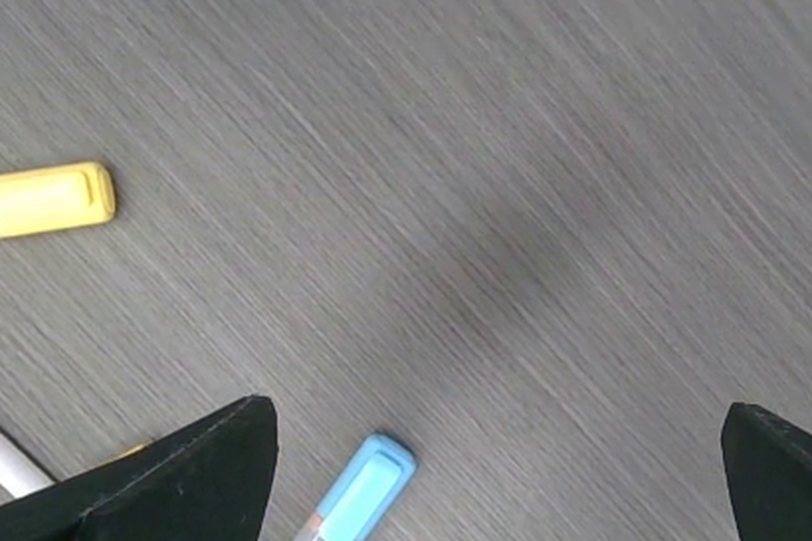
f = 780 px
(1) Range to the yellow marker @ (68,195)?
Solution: 29.0 centimetres
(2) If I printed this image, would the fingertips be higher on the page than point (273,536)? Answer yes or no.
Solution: yes
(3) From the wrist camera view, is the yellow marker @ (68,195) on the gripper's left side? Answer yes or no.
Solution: yes
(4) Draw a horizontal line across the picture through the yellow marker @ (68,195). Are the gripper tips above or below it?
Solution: below
